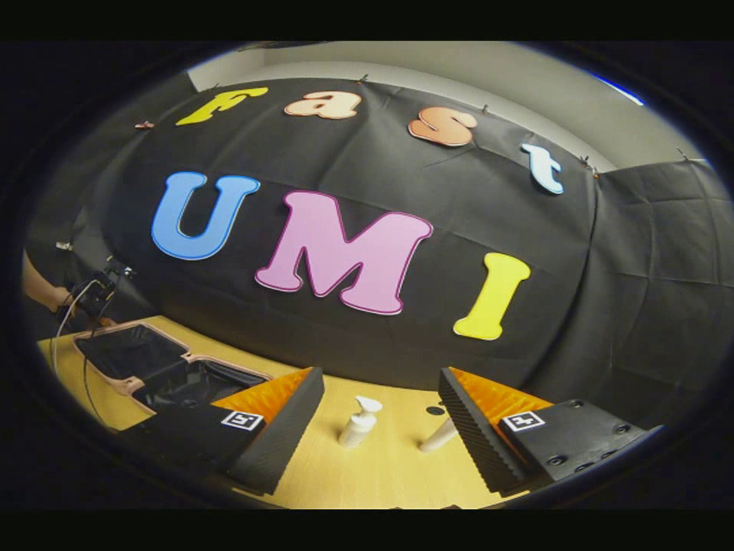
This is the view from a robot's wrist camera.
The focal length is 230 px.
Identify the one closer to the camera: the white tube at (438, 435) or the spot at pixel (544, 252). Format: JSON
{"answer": "white tube at (438, 435)"}
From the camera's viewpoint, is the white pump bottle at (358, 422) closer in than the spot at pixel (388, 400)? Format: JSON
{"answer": true}
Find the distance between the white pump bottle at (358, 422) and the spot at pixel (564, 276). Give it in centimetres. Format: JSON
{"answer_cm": 82.2}
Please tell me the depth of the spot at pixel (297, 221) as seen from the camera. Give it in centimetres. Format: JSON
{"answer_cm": 51.6}
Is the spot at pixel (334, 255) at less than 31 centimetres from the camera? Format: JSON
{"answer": false}
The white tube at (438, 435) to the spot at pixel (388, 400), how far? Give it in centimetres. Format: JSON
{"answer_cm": 24.6}
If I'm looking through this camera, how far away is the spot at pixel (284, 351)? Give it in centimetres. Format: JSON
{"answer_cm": 59.7}
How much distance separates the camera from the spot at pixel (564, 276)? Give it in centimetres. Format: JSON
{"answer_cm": 58.2}
